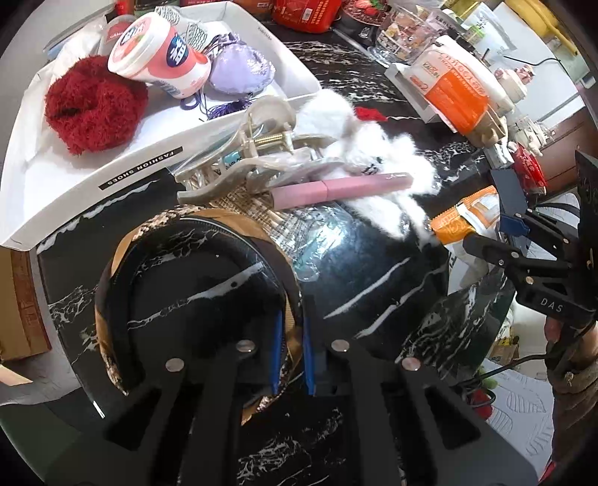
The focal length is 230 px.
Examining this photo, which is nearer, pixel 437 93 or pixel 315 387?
pixel 315 387

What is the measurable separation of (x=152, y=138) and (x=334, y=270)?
0.187 meters

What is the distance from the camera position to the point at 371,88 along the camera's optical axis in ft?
0.834

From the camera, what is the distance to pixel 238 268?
0.156 m

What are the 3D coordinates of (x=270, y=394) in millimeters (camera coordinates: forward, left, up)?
(66, 8, -53)

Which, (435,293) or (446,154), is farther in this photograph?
(446,154)

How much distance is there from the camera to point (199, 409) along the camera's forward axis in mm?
46

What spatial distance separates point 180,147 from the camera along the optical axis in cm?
14.0

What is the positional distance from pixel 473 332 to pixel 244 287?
11.21 inches

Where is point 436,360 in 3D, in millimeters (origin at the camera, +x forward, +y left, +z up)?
(183, -153, -128)

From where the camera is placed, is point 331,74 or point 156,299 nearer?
point 156,299

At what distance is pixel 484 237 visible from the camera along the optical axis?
134mm

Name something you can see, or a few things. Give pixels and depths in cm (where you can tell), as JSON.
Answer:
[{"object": "black marble table", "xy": [373, 299], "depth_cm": 17.9}, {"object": "lilac pouch", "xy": [239, 71], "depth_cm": 15.9}, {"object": "pink tube", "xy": [340, 188], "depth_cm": 17.1}, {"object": "red fuzzy scrunchie", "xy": [93, 108]}, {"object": "packet", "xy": [464, 217], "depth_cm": 15.1}, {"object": "headband", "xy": [209, 228], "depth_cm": 11.2}]

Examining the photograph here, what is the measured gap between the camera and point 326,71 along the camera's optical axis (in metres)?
0.238

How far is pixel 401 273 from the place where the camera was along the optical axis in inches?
7.58

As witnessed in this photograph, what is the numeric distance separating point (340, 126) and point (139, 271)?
19.3 cm

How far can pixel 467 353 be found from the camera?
7.82 inches

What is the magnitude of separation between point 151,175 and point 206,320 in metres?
0.119
